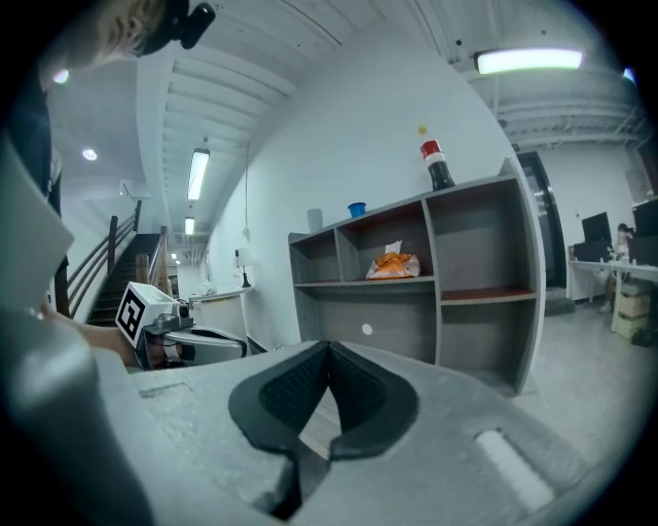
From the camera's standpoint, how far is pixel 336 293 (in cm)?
73.2

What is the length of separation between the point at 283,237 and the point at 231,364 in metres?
1.072

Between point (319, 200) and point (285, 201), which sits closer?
point (319, 200)

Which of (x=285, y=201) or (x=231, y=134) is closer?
(x=285, y=201)

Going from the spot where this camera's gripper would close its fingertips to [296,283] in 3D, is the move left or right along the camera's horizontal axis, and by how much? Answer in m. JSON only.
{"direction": "left", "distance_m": 0.166}

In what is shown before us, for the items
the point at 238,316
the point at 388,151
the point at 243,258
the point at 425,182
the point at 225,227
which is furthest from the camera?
the point at 225,227

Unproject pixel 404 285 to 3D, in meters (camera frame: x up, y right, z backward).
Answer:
(-0.072, 0.258, -0.513)

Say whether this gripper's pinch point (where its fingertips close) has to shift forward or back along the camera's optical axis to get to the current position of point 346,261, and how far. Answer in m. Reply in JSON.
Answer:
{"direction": "forward", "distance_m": 0.471}

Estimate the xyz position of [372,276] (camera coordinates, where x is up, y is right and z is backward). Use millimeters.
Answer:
(-40, 136, -495)

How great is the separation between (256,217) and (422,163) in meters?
1.390

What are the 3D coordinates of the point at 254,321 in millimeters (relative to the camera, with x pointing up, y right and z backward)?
(-624, -843, -1561)

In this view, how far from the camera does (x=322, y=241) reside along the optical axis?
2.568 feet

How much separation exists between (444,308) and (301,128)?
133.3 cm

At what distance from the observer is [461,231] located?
0.392 m

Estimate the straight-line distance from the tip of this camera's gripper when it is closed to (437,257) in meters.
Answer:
0.390

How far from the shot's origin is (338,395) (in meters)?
0.088

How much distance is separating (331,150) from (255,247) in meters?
1.091

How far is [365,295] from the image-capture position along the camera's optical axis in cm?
63.0

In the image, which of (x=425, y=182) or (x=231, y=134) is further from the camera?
(x=231, y=134)

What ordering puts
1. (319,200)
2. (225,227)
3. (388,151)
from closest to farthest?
(388,151) → (319,200) → (225,227)

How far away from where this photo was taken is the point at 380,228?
0.578 m

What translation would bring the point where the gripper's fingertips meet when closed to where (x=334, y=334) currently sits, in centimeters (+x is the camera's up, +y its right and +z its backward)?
(-30.7, 2.6, -65.4)

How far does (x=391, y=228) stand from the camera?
551 mm

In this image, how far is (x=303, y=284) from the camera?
71.2 cm

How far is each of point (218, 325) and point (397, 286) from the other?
3.610 feet

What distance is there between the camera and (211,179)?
6.695 ft

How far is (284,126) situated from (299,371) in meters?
1.618
